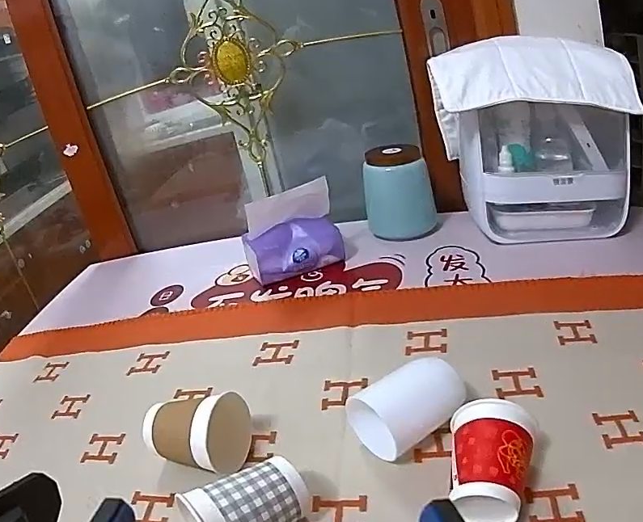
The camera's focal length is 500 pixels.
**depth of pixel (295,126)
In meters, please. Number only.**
0.886

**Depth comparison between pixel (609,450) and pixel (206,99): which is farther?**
pixel (206,99)

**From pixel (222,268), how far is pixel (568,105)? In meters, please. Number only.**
0.602

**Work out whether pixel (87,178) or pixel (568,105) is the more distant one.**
pixel (87,178)

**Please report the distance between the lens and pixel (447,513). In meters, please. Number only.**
0.101

